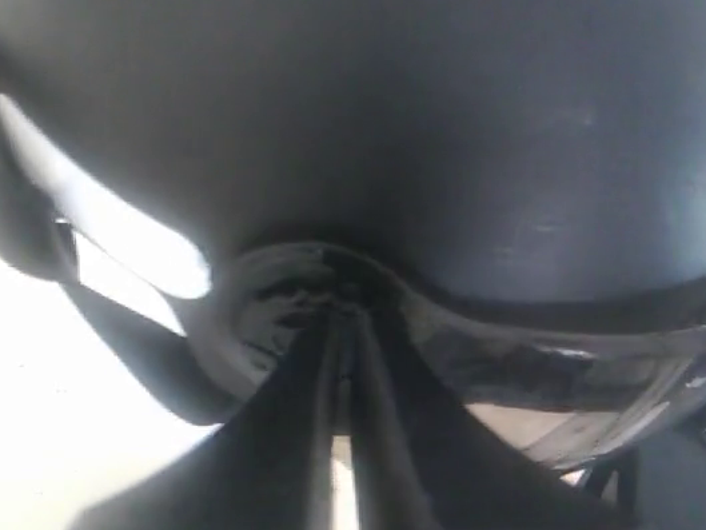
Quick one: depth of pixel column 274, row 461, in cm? About 7.0 cm.
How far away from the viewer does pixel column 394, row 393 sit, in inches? Close to 3.5 in.
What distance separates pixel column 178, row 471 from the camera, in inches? Estimated at 2.7 in.
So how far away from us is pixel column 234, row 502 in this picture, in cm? It's roughly 6.0 cm from the lens.
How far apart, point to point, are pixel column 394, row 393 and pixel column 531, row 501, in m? It comes to 0.029 m.
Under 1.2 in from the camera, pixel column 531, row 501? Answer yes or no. No
